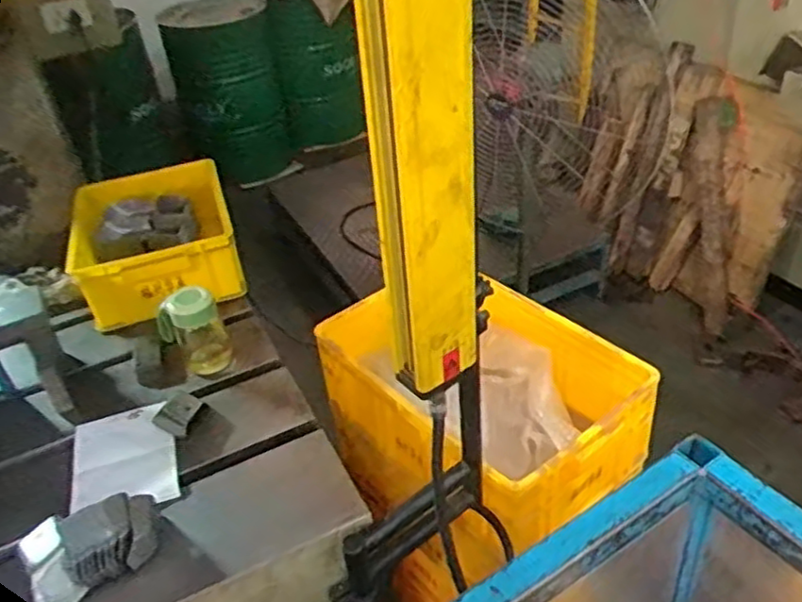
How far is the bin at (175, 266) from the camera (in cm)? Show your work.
Endpoints: (64, 271), (233, 226)
Physical size ≈ 31.9 cm
Apparent size = √((233 - 64)² + (271 - 226)²) = 175 px
Focal length ≈ 690 px
Depth = focal length × physical size / apparent size = 690 × 31.9 / 175 = 125.8 cm
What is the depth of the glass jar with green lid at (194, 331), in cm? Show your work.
Endpoints: (176, 290), (211, 377)
Physical size ≈ 14.1 cm
Apparent size = √((211 - 176)² + (377 - 290)²) = 94 px
Depth = focal length × physical size / apparent size = 690 × 14.1 / 94 = 103.5 cm
